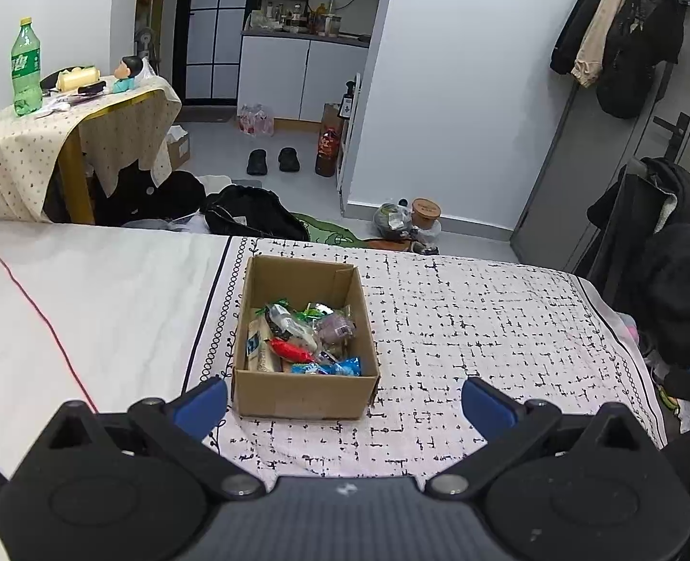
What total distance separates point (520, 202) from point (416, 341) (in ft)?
4.871

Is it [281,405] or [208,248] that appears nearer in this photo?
[281,405]

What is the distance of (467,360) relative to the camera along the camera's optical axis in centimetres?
53.7

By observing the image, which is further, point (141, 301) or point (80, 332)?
point (141, 301)

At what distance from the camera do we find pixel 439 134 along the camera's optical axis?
4.786ft

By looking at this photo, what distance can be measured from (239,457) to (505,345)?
459 millimetres

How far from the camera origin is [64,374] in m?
0.384

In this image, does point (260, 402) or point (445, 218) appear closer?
point (260, 402)

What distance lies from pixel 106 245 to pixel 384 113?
1203mm

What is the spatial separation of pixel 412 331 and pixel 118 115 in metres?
1.116

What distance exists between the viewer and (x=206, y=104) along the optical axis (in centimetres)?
282.7

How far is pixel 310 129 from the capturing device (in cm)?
253.5

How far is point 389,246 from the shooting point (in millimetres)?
1547

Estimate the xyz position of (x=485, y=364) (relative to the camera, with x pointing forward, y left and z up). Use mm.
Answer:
(535, -228, -134)

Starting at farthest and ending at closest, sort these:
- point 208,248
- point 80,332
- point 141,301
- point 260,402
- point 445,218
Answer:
point 445,218 → point 208,248 → point 141,301 → point 80,332 → point 260,402

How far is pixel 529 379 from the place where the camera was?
0.515m

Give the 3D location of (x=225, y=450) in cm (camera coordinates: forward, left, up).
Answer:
(34.9, 13.3, -18.7)

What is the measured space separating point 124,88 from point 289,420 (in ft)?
2.572

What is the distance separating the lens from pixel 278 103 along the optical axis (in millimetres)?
2425

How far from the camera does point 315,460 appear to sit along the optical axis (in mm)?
375

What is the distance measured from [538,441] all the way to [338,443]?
36.5 centimetres

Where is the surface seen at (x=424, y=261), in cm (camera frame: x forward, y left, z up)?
(71.5, -16.1, 4.0)

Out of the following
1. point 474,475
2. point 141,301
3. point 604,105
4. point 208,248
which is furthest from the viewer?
point 604,105
